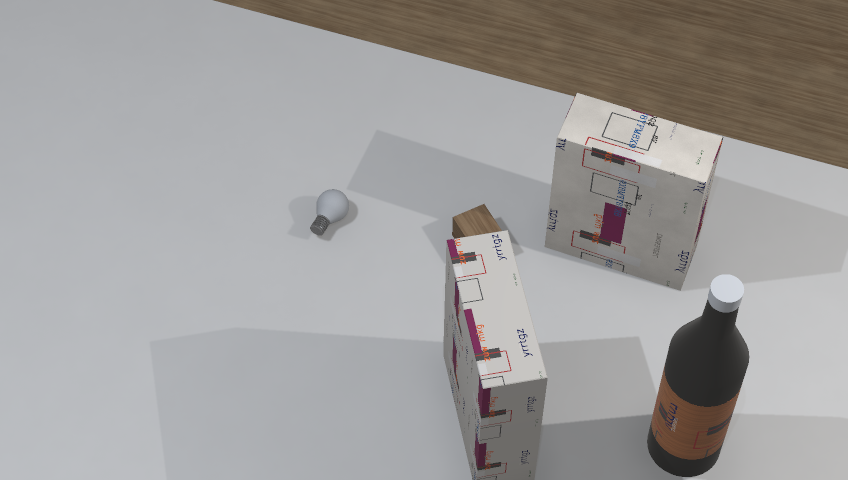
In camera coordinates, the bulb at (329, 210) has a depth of 1.92 m.
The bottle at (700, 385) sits 1.62 m from the camera.
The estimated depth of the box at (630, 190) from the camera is 1.79 m.
